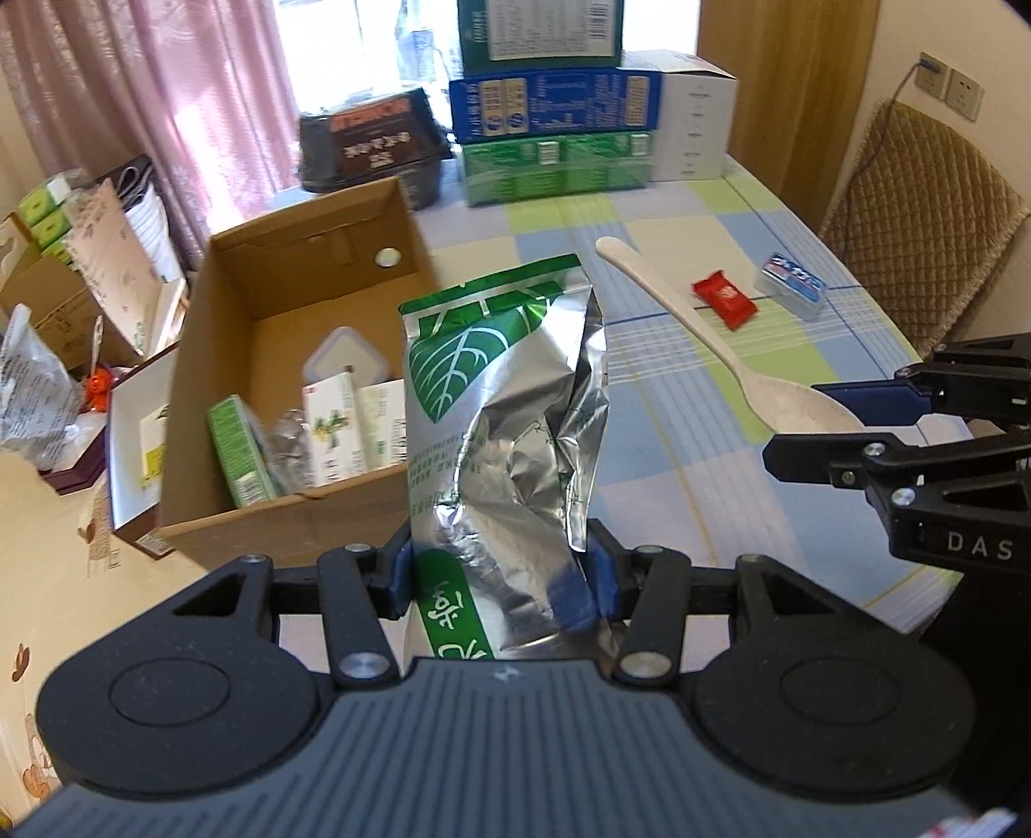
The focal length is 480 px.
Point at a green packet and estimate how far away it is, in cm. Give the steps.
Pixel: (506, 403)
Edges: (408, 461), (597, 456)
Apparent size = √((597 − 408)² + (461 − 456)²) = 189 px
True size ≈ 5.4 cm
Depth = focal length × true size ÷ apparent size = 480 × 5.4 ÷ 189 = 13.7 cm
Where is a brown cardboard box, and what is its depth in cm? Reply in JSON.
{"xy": [295, 274], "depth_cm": 46.9}
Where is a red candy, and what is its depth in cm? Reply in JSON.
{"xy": [717, 289], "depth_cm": 47.1}
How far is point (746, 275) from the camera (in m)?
0.509
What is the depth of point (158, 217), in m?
1.104
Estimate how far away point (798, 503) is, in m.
0.341
